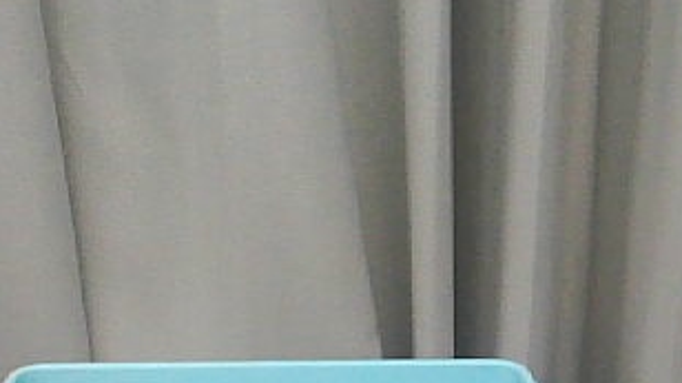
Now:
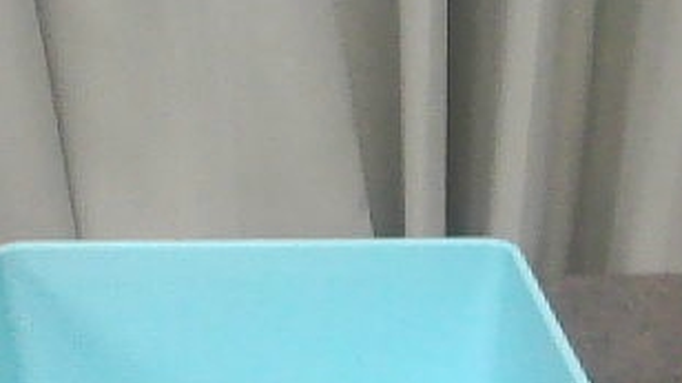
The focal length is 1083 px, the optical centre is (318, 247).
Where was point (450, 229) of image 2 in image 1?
[458, 354]
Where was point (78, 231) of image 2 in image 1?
[95, 358]
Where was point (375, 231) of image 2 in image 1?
[384, 355]
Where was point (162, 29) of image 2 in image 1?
[181, 164]
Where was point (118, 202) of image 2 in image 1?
[133, 330]
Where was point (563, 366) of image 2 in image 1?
out of view
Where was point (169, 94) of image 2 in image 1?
[186, 225]
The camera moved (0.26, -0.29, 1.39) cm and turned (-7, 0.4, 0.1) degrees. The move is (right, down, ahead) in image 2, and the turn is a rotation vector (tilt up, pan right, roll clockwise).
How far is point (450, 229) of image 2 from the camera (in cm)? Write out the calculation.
Match in image 1: (458, 354)
Lens distortion: small
Without the rotation = (458, 354) rotated by (7, -0.4, -0.1) degrees = (450, 221)
Shift in y = 221 − 229 = -8 px, too small to triangulate
Depth by eye ≈ 72.2 cm
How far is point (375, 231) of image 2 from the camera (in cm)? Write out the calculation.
Match in image 1: (384, 355)
Lens distortion: small
Without the rotation = (384, 355) rotated by (7, -0.4, -0.1) degrees = (376, 222)
Shift in y = 222 − 231 = -9 px, too small to triangulate
Depth by eye ≈ 71.1 cm
